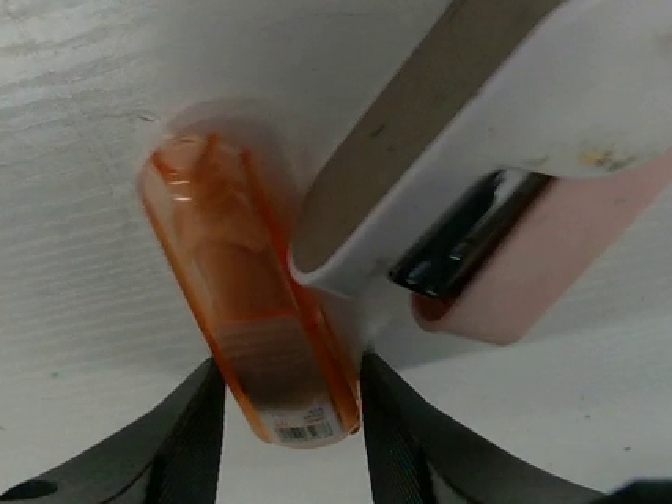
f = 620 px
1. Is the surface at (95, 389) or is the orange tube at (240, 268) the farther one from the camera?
I'd go with the surface at (95, 389).
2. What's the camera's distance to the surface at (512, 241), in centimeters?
It's 9.4 cm away.
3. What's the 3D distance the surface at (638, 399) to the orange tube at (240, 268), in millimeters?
Roughly 115 mm.
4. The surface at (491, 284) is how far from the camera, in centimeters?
Looks like 10.1 cm.
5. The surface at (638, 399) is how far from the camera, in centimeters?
The depth is 16.3 cm.
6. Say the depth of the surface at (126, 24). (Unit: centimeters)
9.3 cm, roughly.
